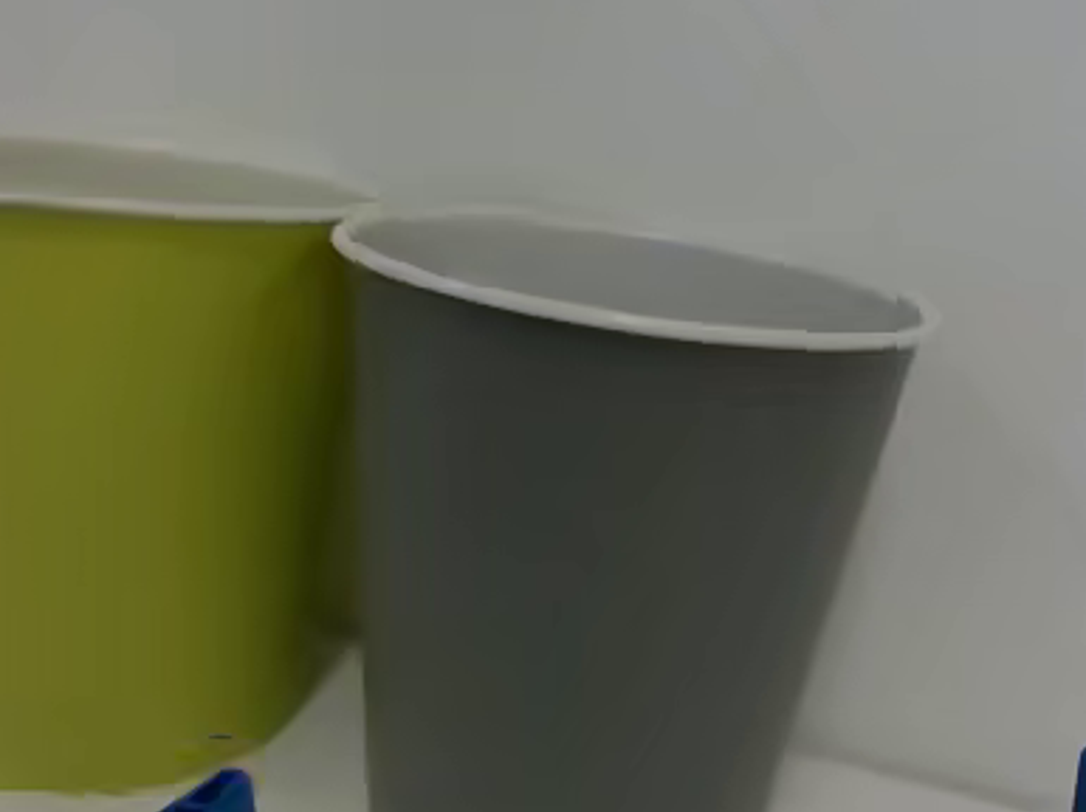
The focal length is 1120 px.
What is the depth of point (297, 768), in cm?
47.0
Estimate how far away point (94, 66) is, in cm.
51.6
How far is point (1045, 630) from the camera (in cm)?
50.4
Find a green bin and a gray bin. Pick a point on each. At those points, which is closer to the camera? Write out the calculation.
Green bin: pixel (136, 494), depth ≈ 38.6 cm
Gray bin: pixel (605, 610), depth ≈ 33.6 cm
Depths: 33.6 < 38.6
Closer: gray bin
